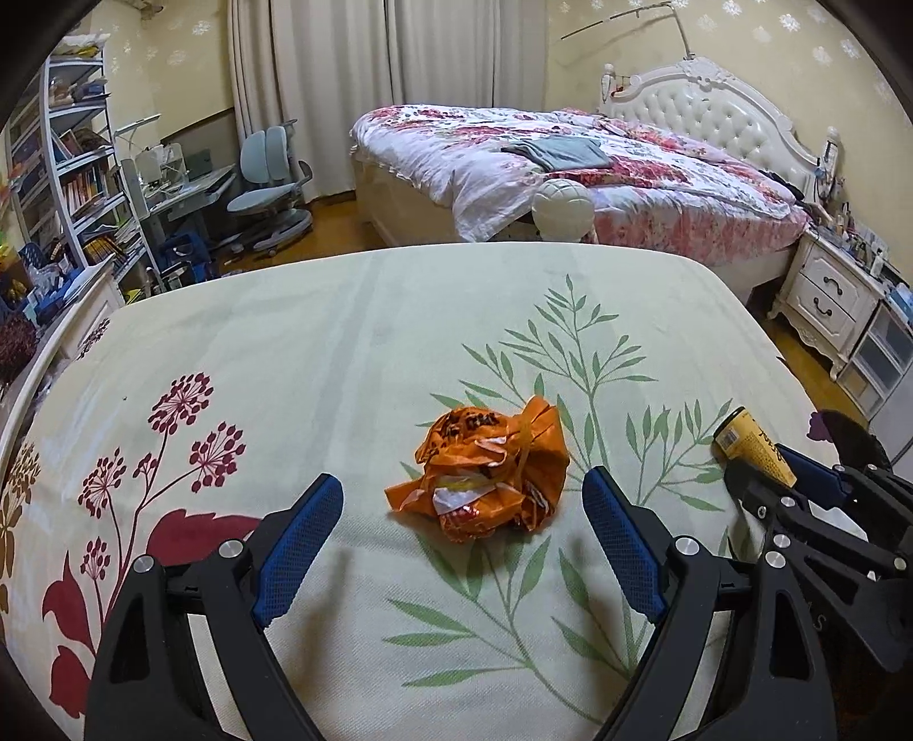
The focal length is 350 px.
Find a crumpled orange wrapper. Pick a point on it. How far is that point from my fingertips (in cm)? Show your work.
Where the fingertips would meet: at (458, 474), depth: about 13.1 cm
Crumpled orange wrapper: at (485, 473), depth: about 10.8 cm
Ahead = object depth - fingertip depth = 10.8 - 13.1 = -2.3 cm
Right of the fingertips: about 0.9 cm
Down from the fingertips: about -0.6 cm
Total distance = sqrt(ahead^2 + right^2 + down^2) = sqrt((-2.3)^2 + 0.9^2 + (-0.6)^2) = 2.5 cm
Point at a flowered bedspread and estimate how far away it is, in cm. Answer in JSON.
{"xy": [343, 354], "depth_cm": 19.6}
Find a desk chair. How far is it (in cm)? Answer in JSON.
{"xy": [269, 171], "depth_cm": 169.1}
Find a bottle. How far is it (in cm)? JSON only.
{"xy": [751, 445], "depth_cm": 11.9}
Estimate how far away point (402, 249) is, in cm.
28.7
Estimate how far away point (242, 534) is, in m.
0.121
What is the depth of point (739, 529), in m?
0.110
